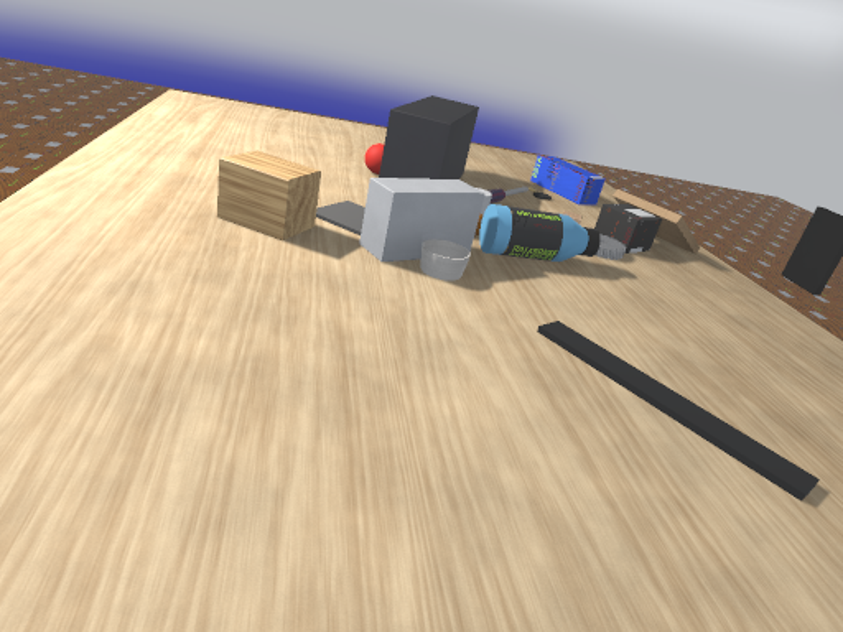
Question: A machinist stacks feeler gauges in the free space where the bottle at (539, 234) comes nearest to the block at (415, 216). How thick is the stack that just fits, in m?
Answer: 0.019

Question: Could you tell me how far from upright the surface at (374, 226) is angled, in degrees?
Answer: 0

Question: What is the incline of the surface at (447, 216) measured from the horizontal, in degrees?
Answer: 90

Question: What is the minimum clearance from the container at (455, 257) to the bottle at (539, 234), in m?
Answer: 0.050

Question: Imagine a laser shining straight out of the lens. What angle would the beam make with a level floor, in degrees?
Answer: 27

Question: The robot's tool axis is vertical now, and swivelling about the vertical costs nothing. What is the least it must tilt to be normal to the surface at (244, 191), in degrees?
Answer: 90

